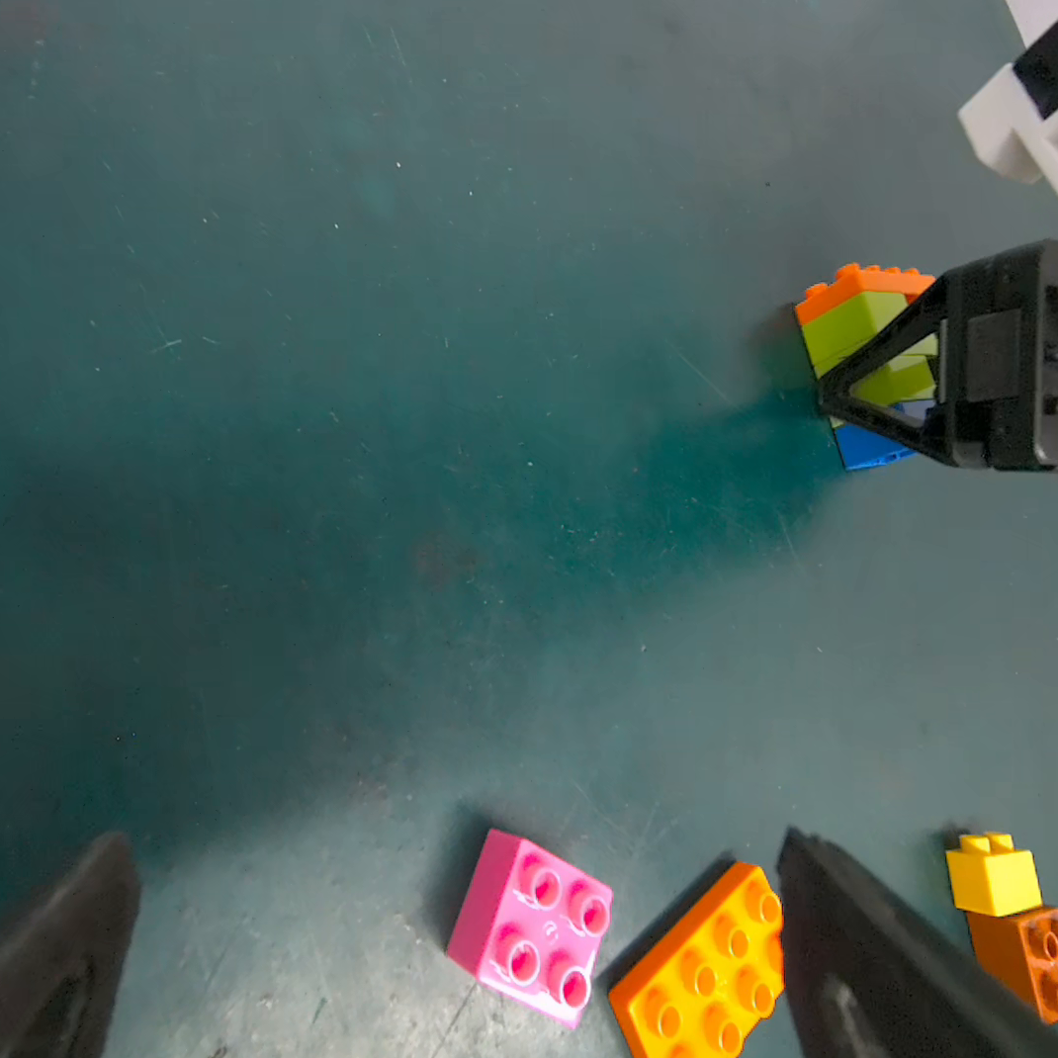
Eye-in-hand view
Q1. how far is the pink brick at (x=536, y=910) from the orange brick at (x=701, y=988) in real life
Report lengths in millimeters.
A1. My estimate is 65 mm.

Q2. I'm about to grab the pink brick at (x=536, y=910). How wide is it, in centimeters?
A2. roughly 3.6 cm

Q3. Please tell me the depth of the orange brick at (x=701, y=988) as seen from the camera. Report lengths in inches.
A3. That's 7.5 in.

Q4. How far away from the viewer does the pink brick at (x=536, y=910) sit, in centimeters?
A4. Looks like 16.7 cm.

